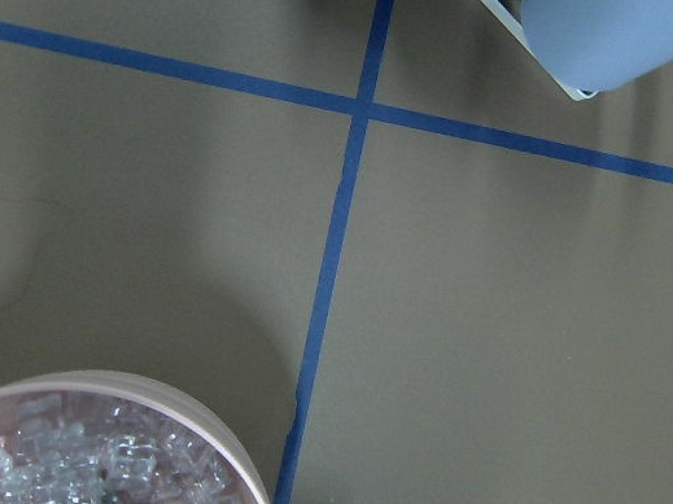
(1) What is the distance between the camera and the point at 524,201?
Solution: 36.7 cm
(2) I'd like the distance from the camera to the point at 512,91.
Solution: 35.6 cm
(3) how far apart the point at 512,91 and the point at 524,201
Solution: 6.8 cm
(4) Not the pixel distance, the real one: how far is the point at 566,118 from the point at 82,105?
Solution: 28.6 cm
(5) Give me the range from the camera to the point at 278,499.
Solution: 38.5 cm
